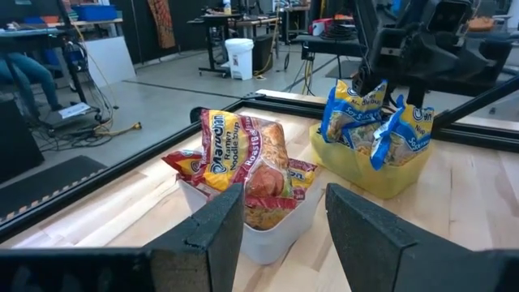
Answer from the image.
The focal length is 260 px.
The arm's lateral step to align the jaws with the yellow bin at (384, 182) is 7.0 inches to the right.
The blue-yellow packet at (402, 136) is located 13.4 inches from the end effector's fingertips.
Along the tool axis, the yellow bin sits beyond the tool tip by 10.4 inches.
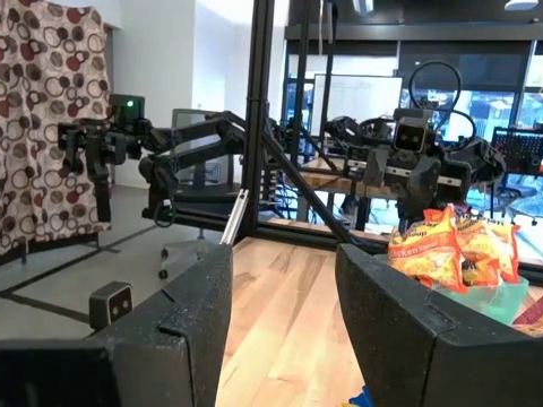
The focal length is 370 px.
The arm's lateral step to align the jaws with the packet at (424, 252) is 8.2 inches to the right.
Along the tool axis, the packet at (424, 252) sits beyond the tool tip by 13.2 inches.
